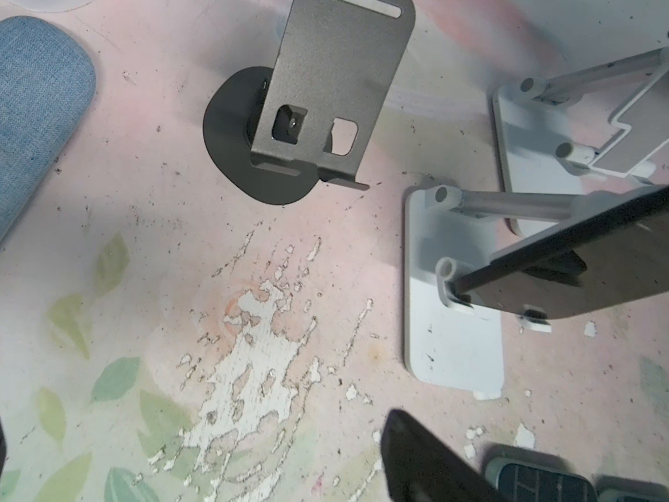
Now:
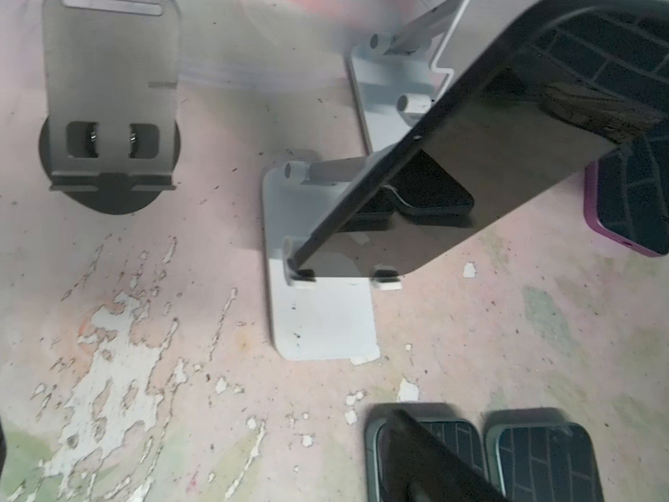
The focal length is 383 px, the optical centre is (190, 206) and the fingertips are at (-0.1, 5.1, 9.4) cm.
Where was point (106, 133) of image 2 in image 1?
[311, 122]
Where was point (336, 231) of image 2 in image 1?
[531, 263]
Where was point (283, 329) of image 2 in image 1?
[418, 349]
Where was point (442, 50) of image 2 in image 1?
[626, 108]
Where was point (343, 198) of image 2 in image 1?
[549, 234]
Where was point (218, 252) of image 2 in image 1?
[358, 260]
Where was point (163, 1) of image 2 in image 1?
[404, 5]
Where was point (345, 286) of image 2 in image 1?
[478, 320]
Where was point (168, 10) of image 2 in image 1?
[405, 15]
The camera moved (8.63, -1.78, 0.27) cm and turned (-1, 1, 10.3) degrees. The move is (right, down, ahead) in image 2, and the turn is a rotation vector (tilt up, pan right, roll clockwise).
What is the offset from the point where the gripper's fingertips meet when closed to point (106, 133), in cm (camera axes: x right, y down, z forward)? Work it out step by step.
Same point in image 1: (311, 122)
Lens distortion: small
Without the rotation = (311, 122) rotated by (1, -1, -10.3) degrees = (287, 96)
Disparity in x = 287 − 106 = 181 px
Pixels from centre = 287 − 190 = 97 px
Depth = (focal length × move right − pixels from centre × move ahead) ÷ disparity = (383 × 8.63 − 97 × 0.27) ÷ 181 = (3305.29 − 26.19) ÷ 181 = 3279.1 ÷ 181 = 18.1 cm
Right of the camera ≈ -4.0 cm
Down from the camera ≈ -3.2 cm
Offset = (right, down, depth) − fingertips = (-4.0, -3.2, 18.1) − (-0.1, 5.1, 9.4) = (-3.9, -8.3, 8.7) cm
If I closed now, would that point be between the fingertips? no
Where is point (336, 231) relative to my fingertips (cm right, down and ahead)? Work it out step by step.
Same point in image 1: (531, 263)
Lens distortion: small
Without the rotation = (531, 263) rotated by (1, -1, -10.3) degrees = (523, 195)
Disparity in x = 523 − 336 = 187 px
Pixels from centre = 523 − 190 = 333 px
Depth = (focal length × move right − pixels from centre × move ahead) ÷ disparity = (383 × 8.63 − 333 × 0.27) ÷ 187 = (3305.29 − 89.91) ÷ 187 = 3215.38 ÷ 187 = 17.2 cm
Right of the camera = (x − centre x) × depth ÷ focal length = (336 − 190) × 17.2 ÷ 383 = 6.6 cm
Down from the camera = (y − centre y) × depth ÷ focal length = (231 − 206) × 17.2 ÷ 383 = 1.1 cm
Offset = (right, down, depth) − fingertips = (6.6, 1.1, 17.2) − (-0.1, 5.1, 9.4) = (6.7, -4.0, 7.8) cm
If I closed now, would that point be between the fingertips? no
